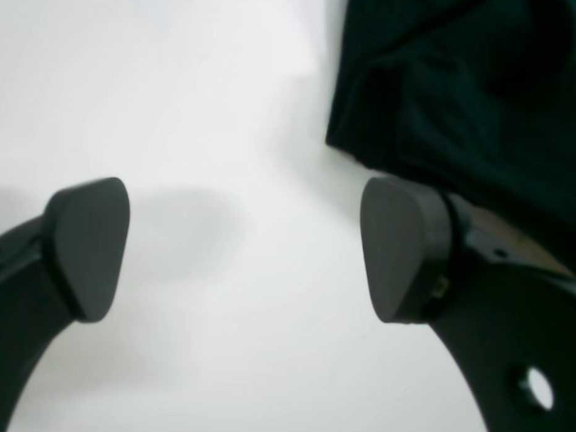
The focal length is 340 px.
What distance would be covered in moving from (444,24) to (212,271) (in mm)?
170

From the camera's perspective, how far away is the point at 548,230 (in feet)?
0.576

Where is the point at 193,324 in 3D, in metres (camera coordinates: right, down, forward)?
(-0.047, 0.054, 0.163)

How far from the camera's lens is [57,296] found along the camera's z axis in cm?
7.1

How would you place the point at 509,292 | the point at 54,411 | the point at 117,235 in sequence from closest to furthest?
1. the point at 509,292
2. the point at 117,235
3. the point at 54,411

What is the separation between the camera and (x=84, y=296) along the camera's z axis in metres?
0.075

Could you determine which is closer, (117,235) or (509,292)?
(509,292)

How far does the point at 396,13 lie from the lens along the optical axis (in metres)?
0.177

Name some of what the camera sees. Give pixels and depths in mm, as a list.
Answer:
- t-shirt (502, 99): 181 mm

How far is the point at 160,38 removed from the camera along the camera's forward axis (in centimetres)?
16.8

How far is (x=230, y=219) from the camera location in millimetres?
167

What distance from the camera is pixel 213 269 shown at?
0.541 ft

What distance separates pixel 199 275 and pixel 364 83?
125 millimetres

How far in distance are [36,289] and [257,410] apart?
0.432 ft

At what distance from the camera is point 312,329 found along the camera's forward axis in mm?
168

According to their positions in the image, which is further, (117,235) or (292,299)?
(292,299)

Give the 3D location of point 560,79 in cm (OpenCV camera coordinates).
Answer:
(13.5, -6.8, 18.2)

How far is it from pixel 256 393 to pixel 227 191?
100 mm
